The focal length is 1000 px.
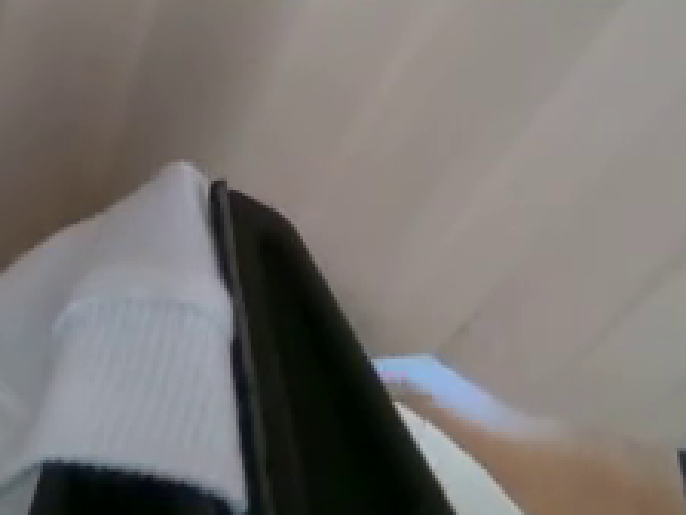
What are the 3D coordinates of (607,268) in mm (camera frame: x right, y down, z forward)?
(222, 9, 930)

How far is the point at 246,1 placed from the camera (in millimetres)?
661

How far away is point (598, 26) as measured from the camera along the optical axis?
2.235 feet

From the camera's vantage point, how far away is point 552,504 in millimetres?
1090

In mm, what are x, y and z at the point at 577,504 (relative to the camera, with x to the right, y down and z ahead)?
(235, 257, 1103)

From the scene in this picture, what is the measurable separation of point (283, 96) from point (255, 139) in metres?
0.057

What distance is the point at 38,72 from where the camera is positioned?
27.35 inches

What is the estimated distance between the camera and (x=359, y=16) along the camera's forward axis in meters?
0.662

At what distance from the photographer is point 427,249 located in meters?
0.901

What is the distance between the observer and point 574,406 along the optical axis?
3.716ft

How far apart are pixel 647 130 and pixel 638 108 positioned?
0.026 m

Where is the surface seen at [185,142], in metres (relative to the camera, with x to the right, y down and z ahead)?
(-0.127, -0.092, 0.786)

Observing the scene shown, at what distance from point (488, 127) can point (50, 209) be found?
1.218 feet

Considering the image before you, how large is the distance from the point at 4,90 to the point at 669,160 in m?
0.498

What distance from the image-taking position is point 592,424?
3.842ft

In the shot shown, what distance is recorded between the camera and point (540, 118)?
2.471ft
